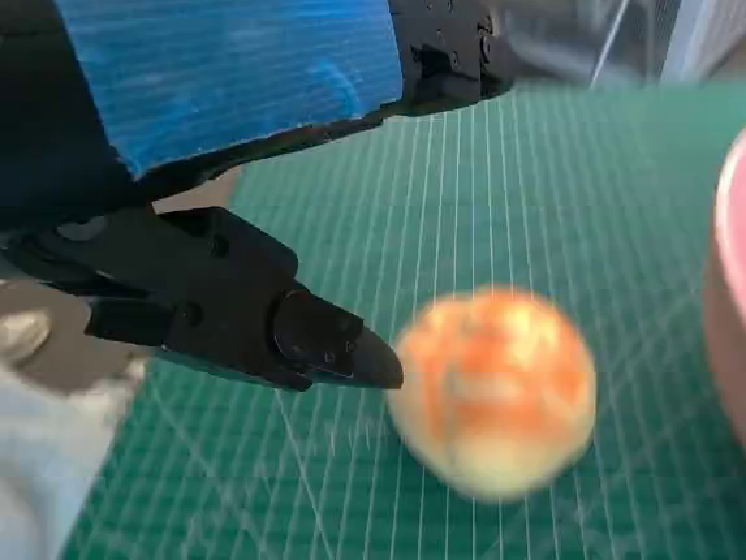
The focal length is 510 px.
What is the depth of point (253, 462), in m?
0.21
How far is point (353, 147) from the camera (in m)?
0.35
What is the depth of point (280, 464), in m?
0.20
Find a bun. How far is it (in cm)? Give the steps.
Position in the image: (492, 388)
Edge pixels: (421, 310), (565, 467)
Span in the image = √((565 − 421)² + (467 − 310)²) = 213 px
Actual span ≈ 7.7 cm
Distance from the camera = focal length × actual span / span in the image = 510 × 7.7 / 213 = 18.4 cm
